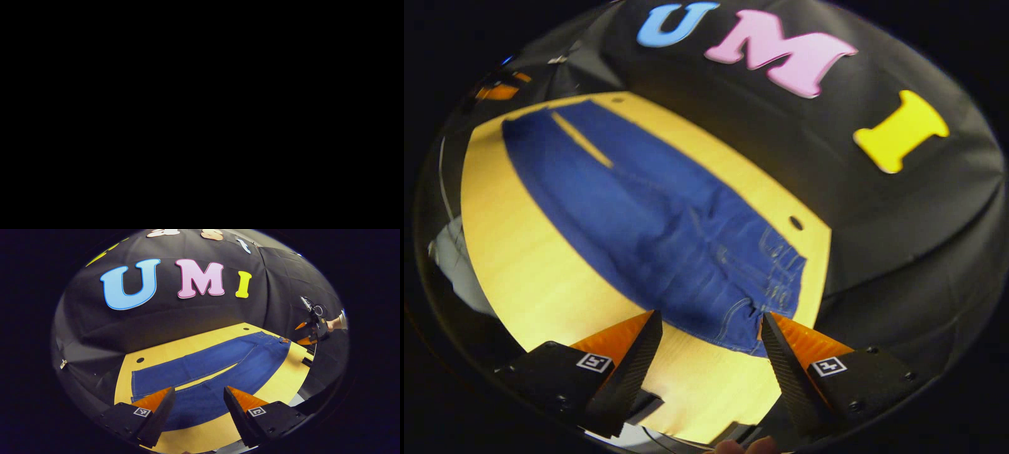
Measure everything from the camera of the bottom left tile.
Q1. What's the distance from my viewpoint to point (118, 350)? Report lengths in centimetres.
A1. It's about 48.9 cm away.

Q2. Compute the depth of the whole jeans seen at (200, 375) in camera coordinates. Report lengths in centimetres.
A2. About 37.8 cm from the camera.

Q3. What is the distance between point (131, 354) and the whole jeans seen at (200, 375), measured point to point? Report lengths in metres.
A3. Roughly 0.501 m in a straight line.

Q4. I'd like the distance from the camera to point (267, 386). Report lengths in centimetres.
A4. 28.0 cm.

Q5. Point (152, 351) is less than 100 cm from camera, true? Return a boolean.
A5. true

